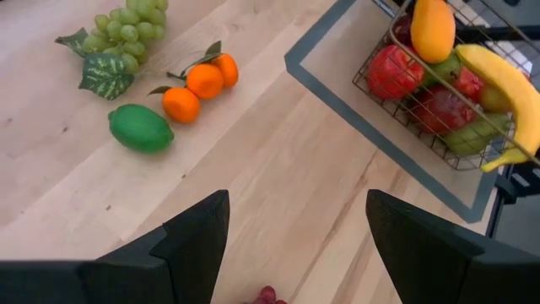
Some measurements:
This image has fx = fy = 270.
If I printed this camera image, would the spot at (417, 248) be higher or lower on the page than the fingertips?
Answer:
The spot at (417, 248) is lower in the camera image.
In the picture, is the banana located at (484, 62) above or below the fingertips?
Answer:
In the picture, the banana located at (484, 62) is above the fingertips.
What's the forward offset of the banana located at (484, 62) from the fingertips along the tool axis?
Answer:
Around 30.6 cm to go.
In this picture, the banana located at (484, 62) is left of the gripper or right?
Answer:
It's right for the banana located at (484, 62).
